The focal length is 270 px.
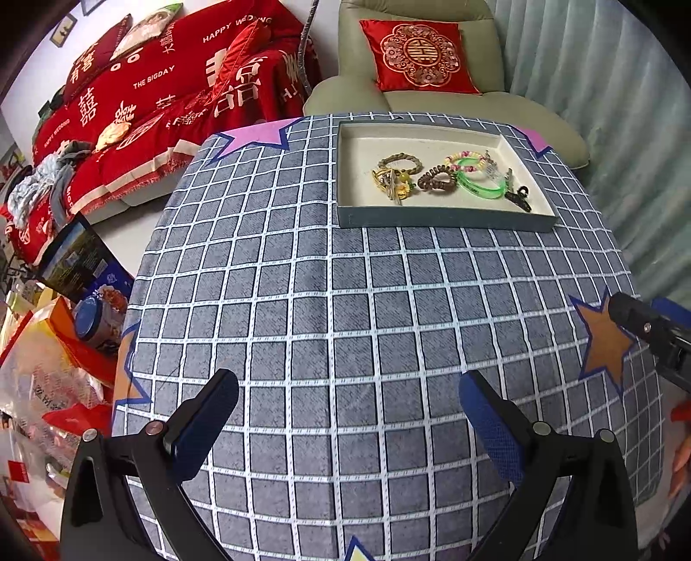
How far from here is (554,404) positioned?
0.18 meters

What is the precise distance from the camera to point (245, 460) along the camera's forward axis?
0.18 meters

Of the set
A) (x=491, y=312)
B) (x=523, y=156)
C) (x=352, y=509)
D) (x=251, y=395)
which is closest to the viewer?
(x=352, y=509)

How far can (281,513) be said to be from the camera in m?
0.16

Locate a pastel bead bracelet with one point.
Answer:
[465,160]

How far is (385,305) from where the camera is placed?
0.24 meters

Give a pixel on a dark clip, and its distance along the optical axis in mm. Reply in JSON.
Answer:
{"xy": [518, 196], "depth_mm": 292}

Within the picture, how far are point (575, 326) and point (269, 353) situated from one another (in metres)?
0.33

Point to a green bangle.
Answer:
(480,190)

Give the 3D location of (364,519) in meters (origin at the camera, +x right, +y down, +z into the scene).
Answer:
(0.014, 0.178, 0.157)

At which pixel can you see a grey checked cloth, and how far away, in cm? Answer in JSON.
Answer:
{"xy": [346, 324], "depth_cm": 23.7}

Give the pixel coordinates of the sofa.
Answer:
(143, 108)

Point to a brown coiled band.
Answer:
[434,179]

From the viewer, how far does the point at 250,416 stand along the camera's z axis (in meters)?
0.20

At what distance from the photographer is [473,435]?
182 millimetres

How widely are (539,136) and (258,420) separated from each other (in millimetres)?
719

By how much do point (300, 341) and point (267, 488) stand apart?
135 mm

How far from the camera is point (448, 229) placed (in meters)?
0.28

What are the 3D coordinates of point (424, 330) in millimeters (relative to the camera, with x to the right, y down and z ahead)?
(68, 30, 229)

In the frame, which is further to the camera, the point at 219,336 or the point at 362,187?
the point at 362,187

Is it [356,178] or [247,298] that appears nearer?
[247,298]

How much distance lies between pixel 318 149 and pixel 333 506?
442 millimetres

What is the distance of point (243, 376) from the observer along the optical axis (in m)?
0.22
